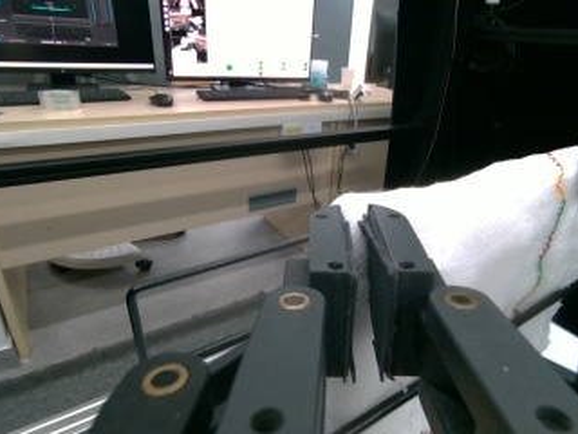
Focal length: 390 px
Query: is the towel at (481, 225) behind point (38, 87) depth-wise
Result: Nope
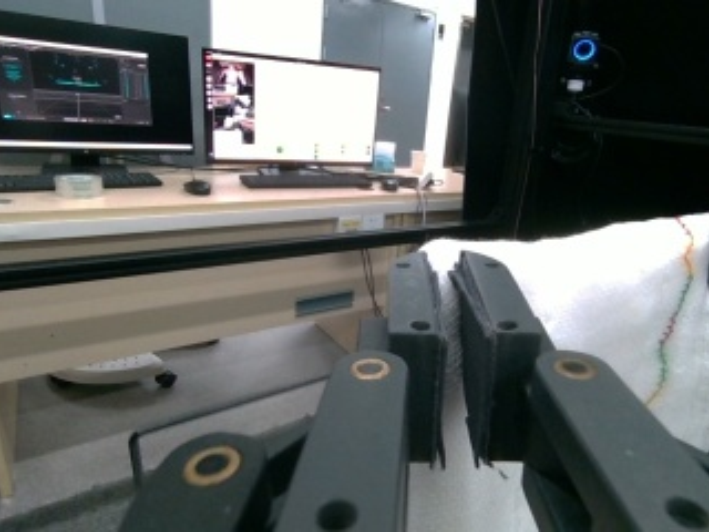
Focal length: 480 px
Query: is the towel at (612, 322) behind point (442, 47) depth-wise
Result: Nope
